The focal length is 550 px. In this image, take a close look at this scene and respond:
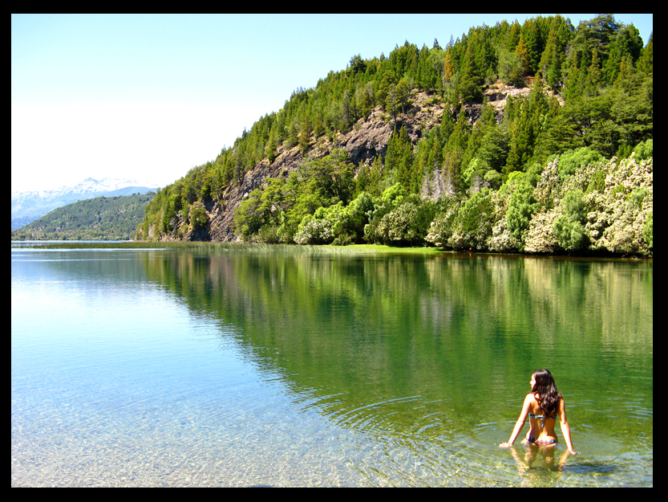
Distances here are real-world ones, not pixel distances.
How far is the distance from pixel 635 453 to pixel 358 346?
874 cm

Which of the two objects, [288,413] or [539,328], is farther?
[539,328]

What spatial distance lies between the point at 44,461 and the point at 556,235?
2555 inches

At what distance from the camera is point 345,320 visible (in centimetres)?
2103

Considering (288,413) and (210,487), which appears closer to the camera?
(210,487)

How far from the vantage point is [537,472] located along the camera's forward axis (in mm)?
7970

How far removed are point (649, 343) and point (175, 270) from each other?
37.5 m

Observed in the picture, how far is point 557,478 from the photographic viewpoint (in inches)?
306

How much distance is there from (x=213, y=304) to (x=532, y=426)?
18.6m

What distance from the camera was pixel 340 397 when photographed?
11649mm

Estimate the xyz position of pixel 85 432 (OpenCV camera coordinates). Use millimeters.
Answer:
(-4480, 3267, 9814)

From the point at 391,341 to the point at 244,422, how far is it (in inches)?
304

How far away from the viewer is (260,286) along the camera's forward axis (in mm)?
33049

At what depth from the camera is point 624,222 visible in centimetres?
5841

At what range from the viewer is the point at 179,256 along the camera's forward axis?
70.4 meters

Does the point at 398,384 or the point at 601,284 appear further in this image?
the point at 601,284

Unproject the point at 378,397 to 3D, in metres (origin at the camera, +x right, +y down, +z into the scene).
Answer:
(0.95, 3.12, 11.60)

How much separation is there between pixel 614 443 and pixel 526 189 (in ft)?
237

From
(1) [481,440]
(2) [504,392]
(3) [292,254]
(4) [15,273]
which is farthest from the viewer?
(3) [292,254]

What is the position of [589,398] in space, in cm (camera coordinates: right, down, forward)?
(539, 312, 1155)

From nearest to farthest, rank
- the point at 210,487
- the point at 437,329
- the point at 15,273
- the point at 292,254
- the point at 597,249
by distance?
the point at 210,487, the point at 437,329, the point at 15,273, the point at 597,249, the point at 292,254

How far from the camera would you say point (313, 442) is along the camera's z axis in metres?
9.18

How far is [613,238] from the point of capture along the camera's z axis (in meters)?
59.1
